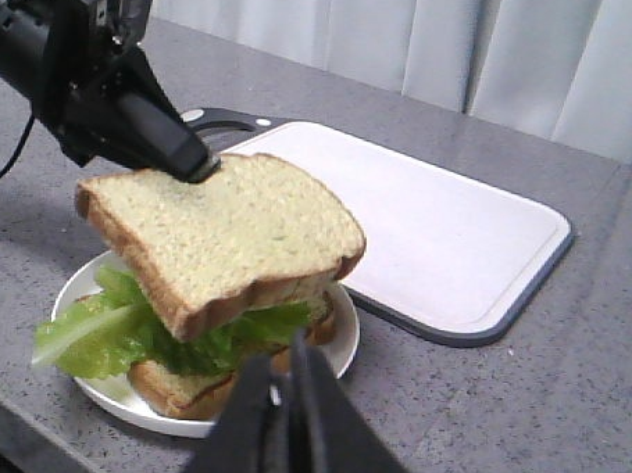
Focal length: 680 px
**Which would the camera see as farther away: the point at [260, 122] or the point at [277, 344]? Format: JSON**
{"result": "point at [260, 122]"}

**I need to know which of the point at [329, 179] and the point at [434, 396] is farther from the camera. Format: JSON**
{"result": "point at [329, 179]"}

**Can you tell how far the point at [320, 311] is from the camera? (in mm) Format: JSON**
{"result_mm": 413}

**The point at [281, 225] or the point at [350, 169]: which one is nearer the camera? Format: JSON**
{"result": "point at [281, 225]"}

**Work out how far the point at [329, 179] is from the point at [277, 344]. (in mm) Format: JSON**
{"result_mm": 266}

